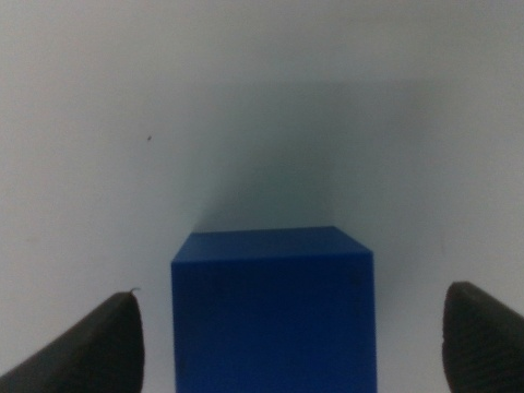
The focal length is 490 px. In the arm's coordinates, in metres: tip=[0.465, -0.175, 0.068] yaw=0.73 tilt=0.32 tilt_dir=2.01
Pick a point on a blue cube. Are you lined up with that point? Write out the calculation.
Blue cube: at (273, 285)
Spot straight below the gripper: (295, 310)
Error right in the picture ≈ -0.006 m
Error up in the picture ≈ 0.007 m
Picture right, in the arm's axes = (cos(yaw), sin(yaw)) = (cos(0.73), sin(0.73)) = (0.745, 0.667)
Picture up, in the arm's axes = (-sin(yaw), cos(yaw)) = (-0.667, 0.745)
Move = error right × picture right + error up × picture up = -0.006 × (0.745, 0.667) + 0.007 × (-0.667, 0.745) = (-0.009, 0.001) m
New position = tip + move = (0.465, -0.175) + (-0.009, 0.001) = (0.456, -0.174) m
Distance to move = √((-0.009)² + 0.001²) = 0.009 m
Lined up (within 0.02 m)? 0.009 < 0.02, so yes
